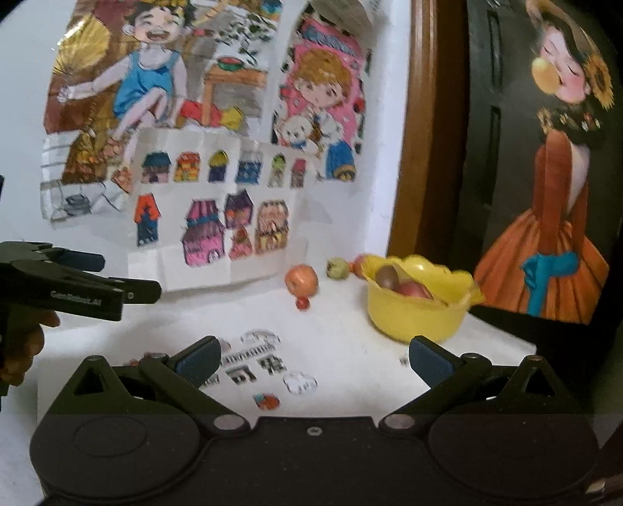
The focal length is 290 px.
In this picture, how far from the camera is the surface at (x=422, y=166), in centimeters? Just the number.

64.2

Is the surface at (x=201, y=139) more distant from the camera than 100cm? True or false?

False

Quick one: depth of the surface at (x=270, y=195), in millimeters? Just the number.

538

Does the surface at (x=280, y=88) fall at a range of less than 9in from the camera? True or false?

False

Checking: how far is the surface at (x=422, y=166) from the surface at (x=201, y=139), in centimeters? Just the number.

50.3

